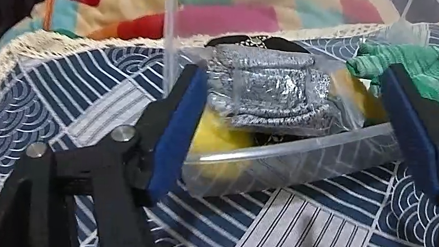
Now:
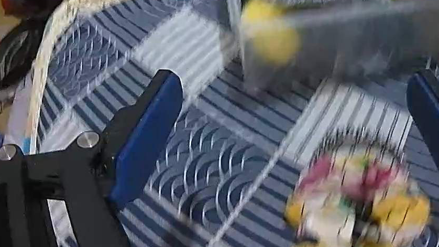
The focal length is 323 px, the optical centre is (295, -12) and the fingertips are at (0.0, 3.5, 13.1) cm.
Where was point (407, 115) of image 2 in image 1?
[366, 230]
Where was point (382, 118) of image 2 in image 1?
[338, 234]
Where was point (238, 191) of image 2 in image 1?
out of view
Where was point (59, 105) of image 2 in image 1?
out of view
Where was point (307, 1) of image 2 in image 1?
[262, 121]
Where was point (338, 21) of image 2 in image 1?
[295, 151]
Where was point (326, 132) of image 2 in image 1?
out of view
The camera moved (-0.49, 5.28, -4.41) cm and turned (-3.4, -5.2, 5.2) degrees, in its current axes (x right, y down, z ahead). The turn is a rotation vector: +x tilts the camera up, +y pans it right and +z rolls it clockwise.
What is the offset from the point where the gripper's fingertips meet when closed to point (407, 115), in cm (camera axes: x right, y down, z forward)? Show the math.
Same point in image 1: (366, 230)
Lens distortion: too large to triangulate
Depth ≈ 22.0 cm
Right of the camera ≈ 8.5 cm
Down from the camera ≈ 9.6 cm
From the fingertips = (right, down, depth) − fingertips = (8.5, 9.6, 22.0) − (0.0, 3.5, 13.1) = (8.5, 6.1, 8.9) cm
Between the fingers? no
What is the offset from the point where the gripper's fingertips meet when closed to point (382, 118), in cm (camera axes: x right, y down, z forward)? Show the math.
Same point in image 1: (338, 234)
Lens distortion: too large to triangulate
Depth ≈ 21.8 cm
Right of the camera ≈ 6.4 cm
Down from the camera ≈ 9.6 cm
From the fingertips = (right, down, depth) − fingertips = (6.4, 9.6, 21.8) − (0.0, 3.5, 13.1) = (6.4, 6.1, 8.7) cm
Between the fingers? no
